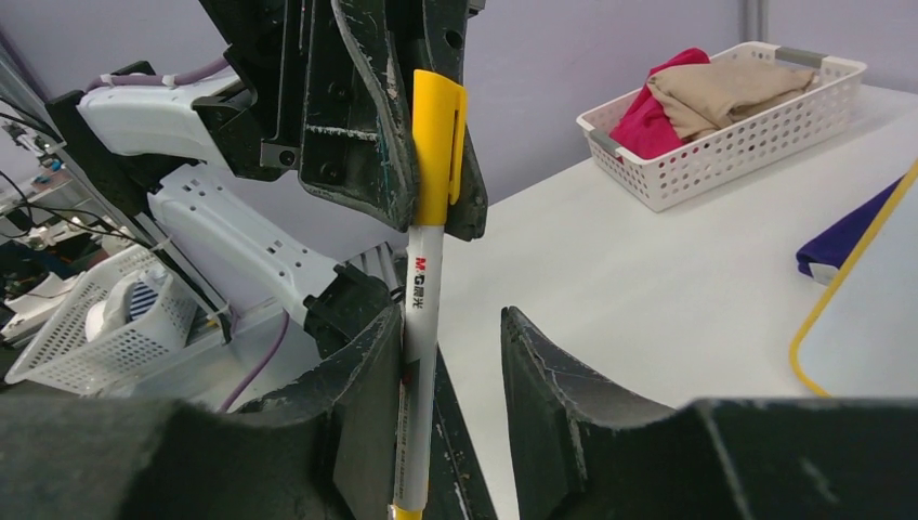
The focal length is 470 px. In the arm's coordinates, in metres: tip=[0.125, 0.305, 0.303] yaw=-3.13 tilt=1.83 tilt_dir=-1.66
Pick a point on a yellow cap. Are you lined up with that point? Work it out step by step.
Yellow cap: pixel (437, 114)
Where the gripper would land, going straight down: (451, 314)
Offset right in the picture ≈ 0.018 m, after correcting for the viewing angle (in raw pixels, the point is left of the landing spot)
Offset up in the picture ≈ 0.015 m
Picture right, in the arm's axes = (cos(yaw), sin(yaw)) = (cos(-3.13), sin(-3.13)) = (-1.000, -0.012)
Picture up, in the arm's axes = (-sin(yaw), cos(yaw)) = (0.012, -1.000)
Move = offset right × picture right + offset up × picture up = 0.018 × (-1.000, -0.012) + 0.015 × (0.012, -1.000) = (-0.018, -0.015) m
Target = tip + move = (0.125, 0.305) + (-0.018, -0.015) = (0.107, 0.290) m
Length of the move = √((-0.018)² + (-0.015)²) = 0.023 m
Lined up (within 0.02 m)? 0.023 ≥ 0.02, so no
